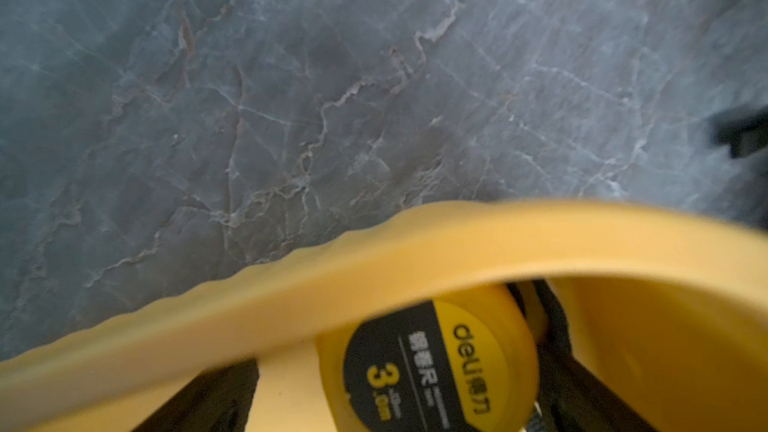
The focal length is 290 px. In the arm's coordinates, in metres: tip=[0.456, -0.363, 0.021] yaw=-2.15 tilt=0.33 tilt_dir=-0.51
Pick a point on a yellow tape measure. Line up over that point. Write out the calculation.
Yellow tape measure: pixel (429, 379)
Where the gripper would land: (388, 364)
Offset right in the picture: about 0.011 m
Offset up in the picture: about 0.013 m (measured parallel to the ground, though from here the point appears below the landing spot)
Picture right, in the arm's axes = (cos(yaw), sin(yaw)) = (cos(-2.15), sin(-2.15)) = (-0.547, -0.837)
Picture up, in the arm's axes = (-sin(yaw), cos(yaw)) = (0.837, -0.547)
Move = offset right * picture right + offset up * picture up = 0.011 * (-0.547, -0.837) + 0.013 * (0.837, -0.547) = (0.005, -0.016) m
Goal = tip + move = (0.456, -0.363) + (0.005, -0.016) = (0.461, -0.379) m
Distance to move = sqrt(0.005^2 + (-0.016)^2) = 0.017 m
Lined up already (within 0.02 m)? 0.017 < 0.02, so yes
